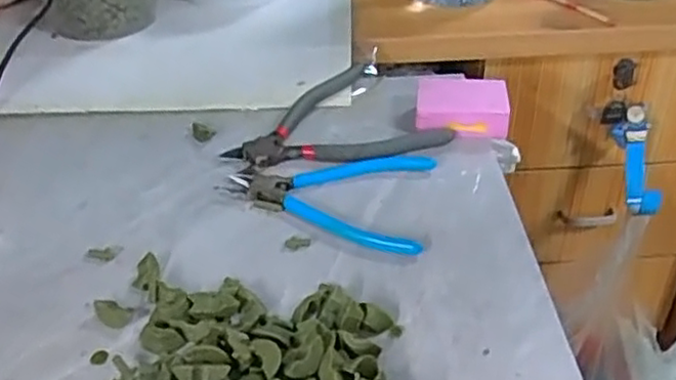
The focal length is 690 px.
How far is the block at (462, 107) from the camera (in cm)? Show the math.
Edges: (415, 101), (510, 111)
Physical size ≈ 7.8 cm
Size in pixels = √((510 − 415)² + (111 − 101)²) = 96 px
Distance from the camera = focal length × physical size ÷ size in pixels = 690 × 7.8 ÷ 96 = 56.1 cm
